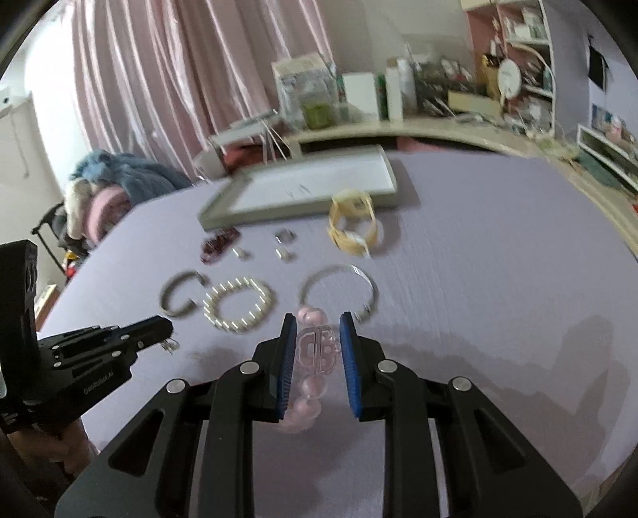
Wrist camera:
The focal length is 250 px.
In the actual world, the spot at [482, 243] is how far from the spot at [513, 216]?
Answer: 9.1 cm
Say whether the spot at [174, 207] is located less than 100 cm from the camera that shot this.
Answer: yes
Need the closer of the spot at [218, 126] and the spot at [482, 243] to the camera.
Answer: the spot at [482, 243]
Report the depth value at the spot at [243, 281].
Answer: 25.2 cm
